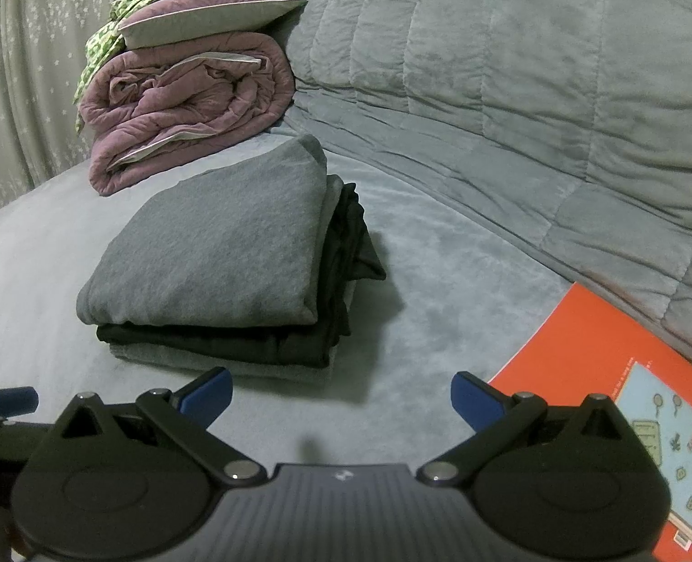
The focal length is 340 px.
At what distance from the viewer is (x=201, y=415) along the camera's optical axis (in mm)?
96

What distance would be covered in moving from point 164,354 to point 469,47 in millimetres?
441

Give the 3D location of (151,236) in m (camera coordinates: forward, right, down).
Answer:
(0.228, -0.150, -0.036)

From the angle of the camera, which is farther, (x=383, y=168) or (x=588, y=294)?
(x=383, y=168)

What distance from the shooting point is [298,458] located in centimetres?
17.1

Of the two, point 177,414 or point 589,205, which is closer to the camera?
point 177,414

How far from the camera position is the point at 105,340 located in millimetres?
222

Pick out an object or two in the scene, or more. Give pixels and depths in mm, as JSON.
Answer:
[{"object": "black garment", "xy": [230, 341], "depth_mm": 183}, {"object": "orange book", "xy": [612, 375], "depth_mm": 172}, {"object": "grey quilted blanket", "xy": [521, 102], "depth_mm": 284}, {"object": "grey sweater", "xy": [212, 248], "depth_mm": 184}, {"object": "pillow", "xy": [212, 16], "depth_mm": 500}, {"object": "rolled purple quilt", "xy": [185, 107], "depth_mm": 600}]

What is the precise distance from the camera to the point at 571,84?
0.229 metres

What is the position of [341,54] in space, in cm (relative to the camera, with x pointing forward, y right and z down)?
(50.3, -0.7, -40.3)

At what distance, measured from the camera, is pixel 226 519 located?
0.040m

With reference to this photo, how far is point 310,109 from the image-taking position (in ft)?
2.060

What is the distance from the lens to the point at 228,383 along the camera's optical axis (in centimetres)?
11.8

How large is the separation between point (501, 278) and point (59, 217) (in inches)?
31.35

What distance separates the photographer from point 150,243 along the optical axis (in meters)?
0.219

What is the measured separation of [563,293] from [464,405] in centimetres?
19.4

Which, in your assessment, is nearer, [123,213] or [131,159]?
[123,213]

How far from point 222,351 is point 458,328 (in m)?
0.162
